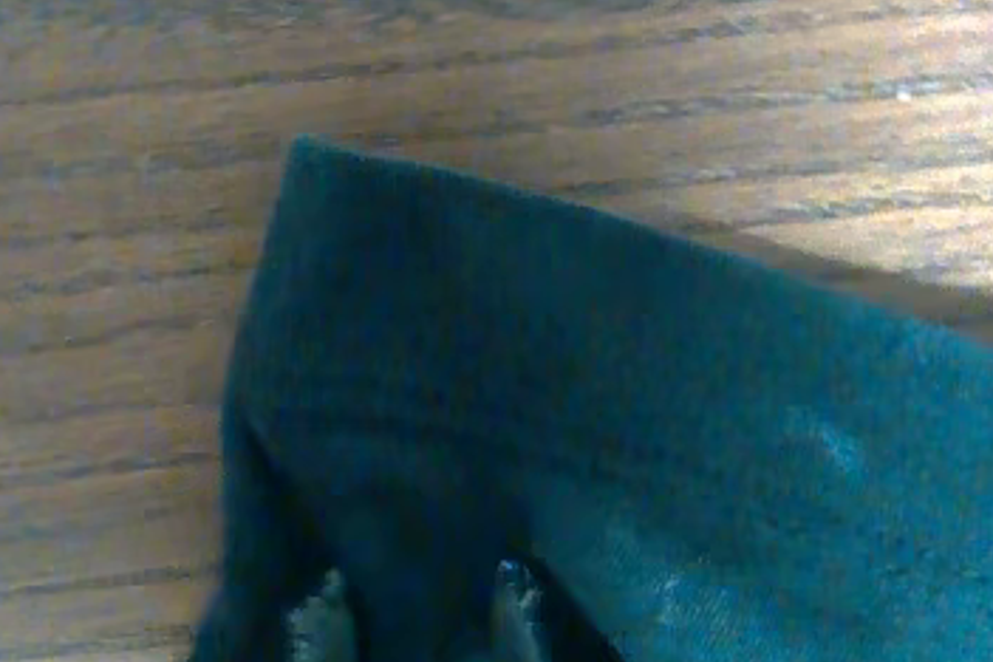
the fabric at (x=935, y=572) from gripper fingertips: 57 millimeters
